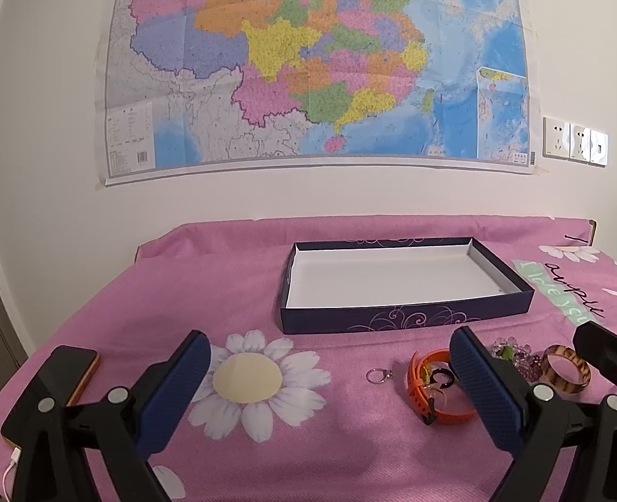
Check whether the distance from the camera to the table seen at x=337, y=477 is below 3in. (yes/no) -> no
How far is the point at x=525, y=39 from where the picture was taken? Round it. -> 38cm
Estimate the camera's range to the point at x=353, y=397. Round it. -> 22cm
